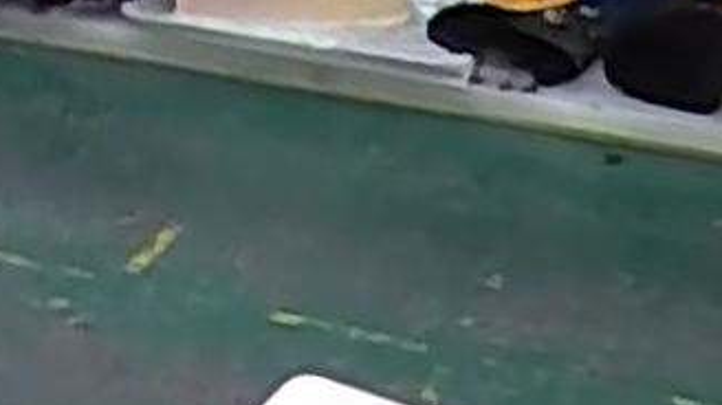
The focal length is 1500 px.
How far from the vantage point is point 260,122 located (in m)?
1.392

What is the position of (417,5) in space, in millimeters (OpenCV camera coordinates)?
(54, -192, 1456)

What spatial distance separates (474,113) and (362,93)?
4.04 inches

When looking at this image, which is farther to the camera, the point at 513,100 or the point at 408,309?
the point at 513,100

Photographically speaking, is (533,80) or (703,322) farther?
(533,80)

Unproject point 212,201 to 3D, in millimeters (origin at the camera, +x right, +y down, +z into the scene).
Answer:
(-124, -1, 1246)

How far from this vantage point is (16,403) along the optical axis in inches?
38.13

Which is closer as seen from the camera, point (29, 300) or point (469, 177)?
point (29, 300)

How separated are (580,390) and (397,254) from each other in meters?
0.232

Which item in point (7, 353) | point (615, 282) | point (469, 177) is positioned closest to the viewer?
point (7, 353)

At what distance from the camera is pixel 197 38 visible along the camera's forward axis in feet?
4.673

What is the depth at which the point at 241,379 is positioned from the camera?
101.2cm

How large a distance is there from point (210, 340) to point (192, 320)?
0.103ft

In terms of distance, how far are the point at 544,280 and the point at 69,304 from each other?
0.356 metres

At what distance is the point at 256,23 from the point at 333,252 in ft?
1.041

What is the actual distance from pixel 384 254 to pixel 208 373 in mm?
225

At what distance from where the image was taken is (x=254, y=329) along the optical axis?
1.072 m

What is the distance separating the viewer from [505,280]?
44.84 inches

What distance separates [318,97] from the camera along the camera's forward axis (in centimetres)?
136.9

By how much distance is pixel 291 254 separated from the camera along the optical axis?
1176 millimetres

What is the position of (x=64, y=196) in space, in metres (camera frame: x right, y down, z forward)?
(-0.255, -0.005, 1.277)

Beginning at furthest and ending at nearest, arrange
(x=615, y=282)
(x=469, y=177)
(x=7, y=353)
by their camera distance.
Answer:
1. (x=469, y=177)
2. (x=615, y=282)
3. (x=7, y=353)

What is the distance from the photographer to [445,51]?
4.441 feet
